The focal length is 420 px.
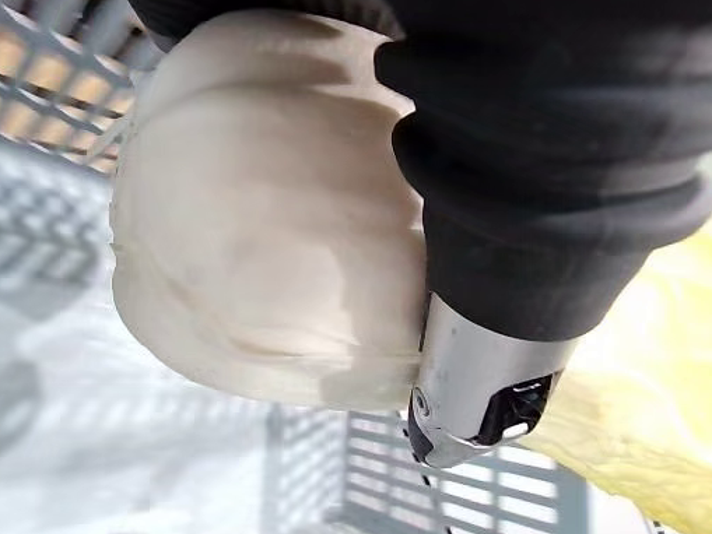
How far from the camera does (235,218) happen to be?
82mm

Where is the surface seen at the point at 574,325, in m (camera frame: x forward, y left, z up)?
(0.072, -0.036, -0.010)

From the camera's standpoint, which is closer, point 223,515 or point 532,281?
point 532,281

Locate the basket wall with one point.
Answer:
[23, 76]

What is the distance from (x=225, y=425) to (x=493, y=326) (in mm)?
272

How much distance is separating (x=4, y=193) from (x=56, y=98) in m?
0.058

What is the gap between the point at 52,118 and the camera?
0.651 feet

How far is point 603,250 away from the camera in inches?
2.58

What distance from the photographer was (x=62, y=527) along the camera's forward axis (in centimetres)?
21.9

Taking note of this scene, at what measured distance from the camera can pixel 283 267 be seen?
0.267 ft

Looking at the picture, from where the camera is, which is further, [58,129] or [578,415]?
[58,129]

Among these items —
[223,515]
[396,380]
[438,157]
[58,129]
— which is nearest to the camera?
[438,157]

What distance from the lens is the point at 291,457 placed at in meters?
0.328

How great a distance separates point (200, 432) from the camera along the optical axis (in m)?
0.282

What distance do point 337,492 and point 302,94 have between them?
359 millimetres

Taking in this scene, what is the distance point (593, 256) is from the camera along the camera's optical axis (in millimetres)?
66

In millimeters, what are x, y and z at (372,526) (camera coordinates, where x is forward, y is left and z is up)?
(343, -13, -211)

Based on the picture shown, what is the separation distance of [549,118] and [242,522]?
1.089 ft
